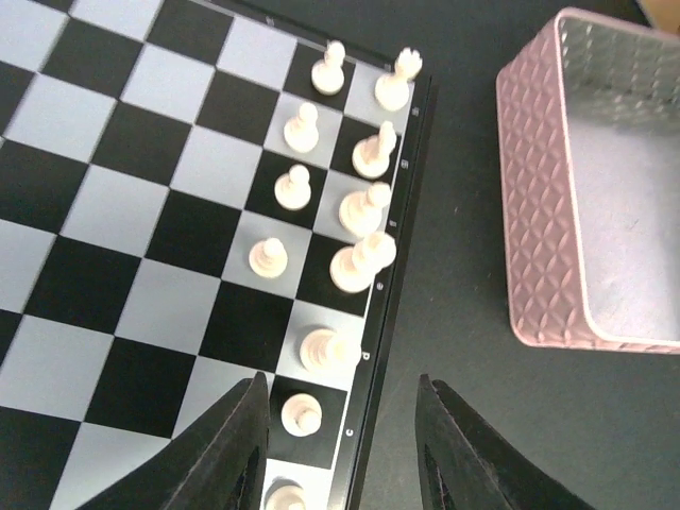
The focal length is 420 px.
Would you say the surface at [427, 32] or the surface at [526, 185] is farther from the camera? Use a full sentence.
Answer: Of the pair the surface at [427, 32] and the surface at [526, 185], the one farther out is the surface at [427, 32].
Would you say the surface at [290, 58] or the surface at [338, 423] is farther from the camera? Use a full sentence.
Answer: Of the pair the surface at [290, 58] and the surface at [338, 423], the one farther out is the surface at [290, 58].
Would you say the surface at [7, 375] or the surface at [588, 206] is farther from the camera? Use a full sentence.
Answer: Of the pair the surface at [7, 375] and the surface at [588, 206], the one farther out is the surface at [588, 206].
How far away from the viewer does the surface at [520, 227] sit? Use a full sentence.
Answer: The range from the camera to the surface at [520, 227] is 218 millimetres.
